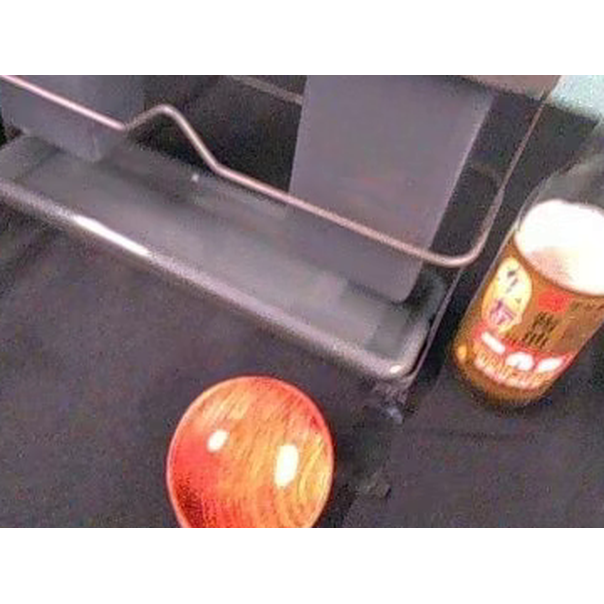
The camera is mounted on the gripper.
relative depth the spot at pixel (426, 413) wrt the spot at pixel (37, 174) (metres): -0.044
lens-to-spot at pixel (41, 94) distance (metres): 0.270
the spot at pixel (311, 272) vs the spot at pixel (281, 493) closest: spot at pixel (281, 493)
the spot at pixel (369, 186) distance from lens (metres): 0.243
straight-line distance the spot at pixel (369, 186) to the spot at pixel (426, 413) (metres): 0.108
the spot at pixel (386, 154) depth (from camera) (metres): 0.230
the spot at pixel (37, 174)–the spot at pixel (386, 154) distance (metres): 0.198
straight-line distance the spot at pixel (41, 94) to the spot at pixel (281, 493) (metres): 0.189
